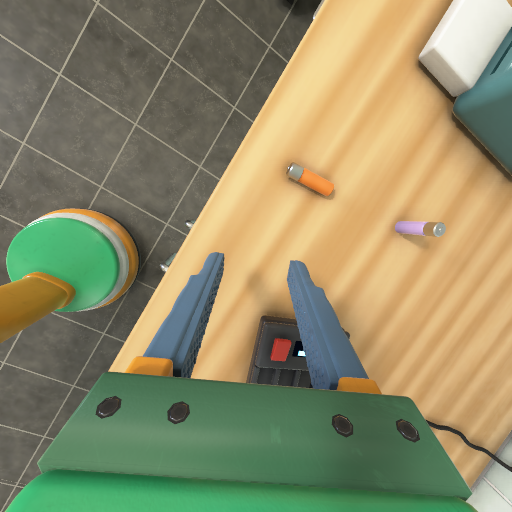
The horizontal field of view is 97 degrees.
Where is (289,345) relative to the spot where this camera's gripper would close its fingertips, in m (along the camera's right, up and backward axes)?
(0.033, -0.080, -0.055)

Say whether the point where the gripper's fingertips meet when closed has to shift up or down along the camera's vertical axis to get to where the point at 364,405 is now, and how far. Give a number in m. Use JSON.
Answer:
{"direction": "down", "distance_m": 0.029}

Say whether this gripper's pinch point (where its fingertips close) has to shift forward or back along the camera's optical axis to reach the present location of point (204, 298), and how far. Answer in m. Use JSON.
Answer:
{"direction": "back", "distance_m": 0.059}

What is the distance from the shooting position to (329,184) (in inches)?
8.82

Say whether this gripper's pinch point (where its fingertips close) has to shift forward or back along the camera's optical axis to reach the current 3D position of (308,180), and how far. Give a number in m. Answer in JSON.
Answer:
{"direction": "forward", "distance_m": 0.052}

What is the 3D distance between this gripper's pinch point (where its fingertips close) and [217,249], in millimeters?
73

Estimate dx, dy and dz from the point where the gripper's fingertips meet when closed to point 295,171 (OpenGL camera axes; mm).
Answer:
(38, 89, -47)

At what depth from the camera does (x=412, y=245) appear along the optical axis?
271 mm

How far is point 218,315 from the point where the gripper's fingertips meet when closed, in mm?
100

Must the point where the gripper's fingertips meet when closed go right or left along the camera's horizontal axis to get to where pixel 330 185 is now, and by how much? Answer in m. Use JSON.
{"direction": "right", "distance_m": 0.074}

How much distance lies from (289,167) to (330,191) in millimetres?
48

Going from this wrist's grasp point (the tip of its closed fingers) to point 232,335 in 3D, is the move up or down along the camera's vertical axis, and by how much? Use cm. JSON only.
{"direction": "down", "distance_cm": 7.9}

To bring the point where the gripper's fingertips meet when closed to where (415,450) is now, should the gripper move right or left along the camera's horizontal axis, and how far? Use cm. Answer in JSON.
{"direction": "right", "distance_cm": 3.4}

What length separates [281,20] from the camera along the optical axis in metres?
0.982

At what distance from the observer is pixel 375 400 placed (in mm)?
58

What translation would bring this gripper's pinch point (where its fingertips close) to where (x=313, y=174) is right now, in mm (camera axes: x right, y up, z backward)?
(56, 88, -52)

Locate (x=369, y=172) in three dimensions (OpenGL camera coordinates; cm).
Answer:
(12.3, 9.1, -24.4)

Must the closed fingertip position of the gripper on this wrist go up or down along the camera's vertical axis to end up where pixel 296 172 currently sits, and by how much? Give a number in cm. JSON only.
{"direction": "up", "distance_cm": 8.8}
